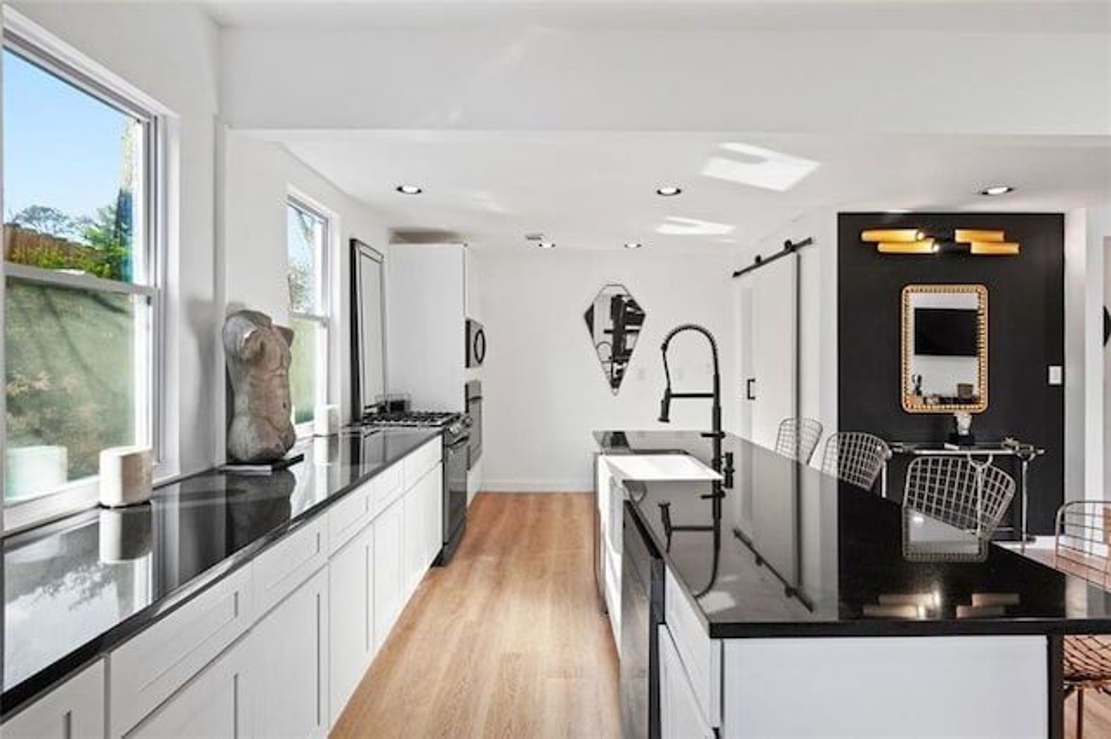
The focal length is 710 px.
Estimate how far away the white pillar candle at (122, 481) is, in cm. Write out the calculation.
Opposite edges: (125, 446), (125, 507)
Actual size ≈ 17.3 cm
Size in pixels = 507 − 446 = 61 px
Distance = focal length × actual size ÷ size in pixels = 710 × 17.3 ÷ 61 = 201.4 cm
